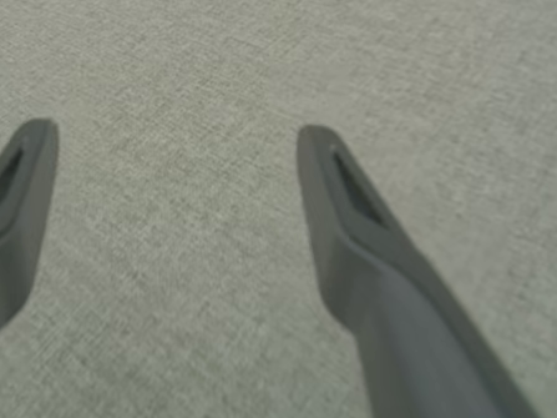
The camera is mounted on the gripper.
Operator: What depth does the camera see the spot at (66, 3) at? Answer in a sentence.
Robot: In camera coordinates, the spot at (66, 3) has a depth of 24.7cm.
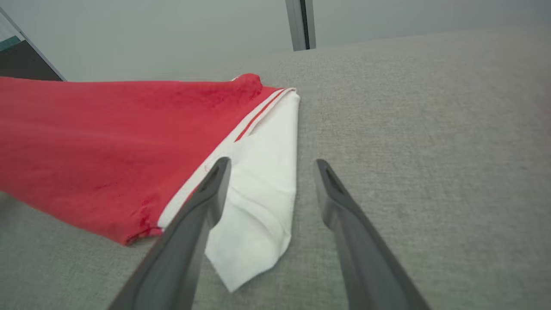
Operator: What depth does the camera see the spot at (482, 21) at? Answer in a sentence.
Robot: In camera coordinates, the spot at (482, 21) has a depth of 44.0cm.
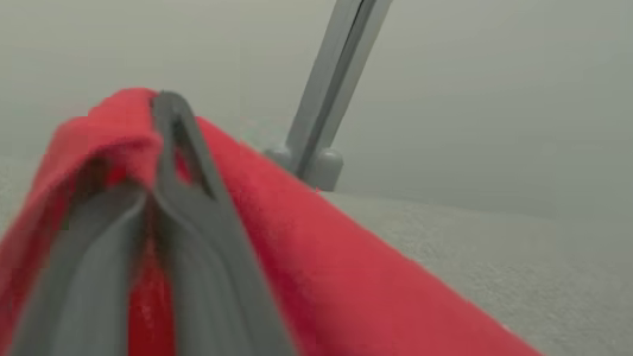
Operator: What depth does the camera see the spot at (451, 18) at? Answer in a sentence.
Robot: In camera coordinates, the spot at (451, 18) has a depth of 70.5cm.
